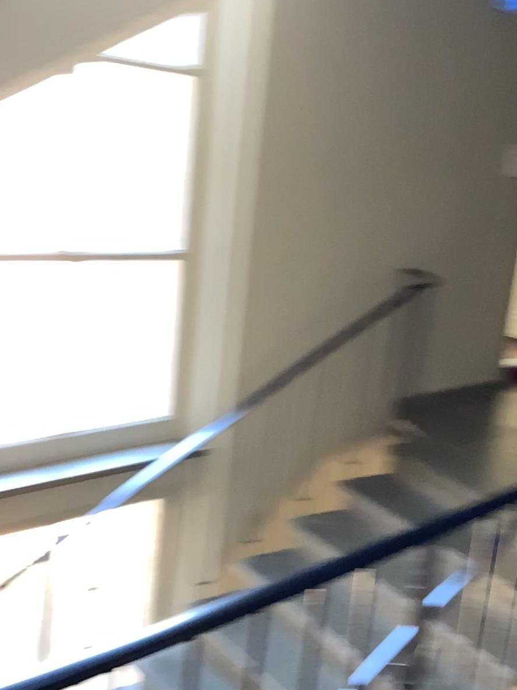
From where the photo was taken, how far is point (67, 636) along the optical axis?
468cm

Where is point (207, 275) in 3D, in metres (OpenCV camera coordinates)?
(-0.26, -0.35, 4.77)

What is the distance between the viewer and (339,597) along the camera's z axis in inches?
177

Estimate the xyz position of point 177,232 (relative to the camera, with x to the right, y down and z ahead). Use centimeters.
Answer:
(-40, -55, 461)

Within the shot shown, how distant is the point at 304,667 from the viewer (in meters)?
4.24

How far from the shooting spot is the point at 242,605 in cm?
462

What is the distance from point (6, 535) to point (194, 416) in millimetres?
1158

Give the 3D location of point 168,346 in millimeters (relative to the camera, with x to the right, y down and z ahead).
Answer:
(-453, 8, 4756)

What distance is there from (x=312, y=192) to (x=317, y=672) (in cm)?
233

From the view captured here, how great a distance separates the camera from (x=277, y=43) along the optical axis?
4.51 metres

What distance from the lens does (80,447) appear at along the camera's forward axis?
4.50 m

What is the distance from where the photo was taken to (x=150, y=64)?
4272mm

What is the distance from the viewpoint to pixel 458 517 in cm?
464

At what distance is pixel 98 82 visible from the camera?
411 cm
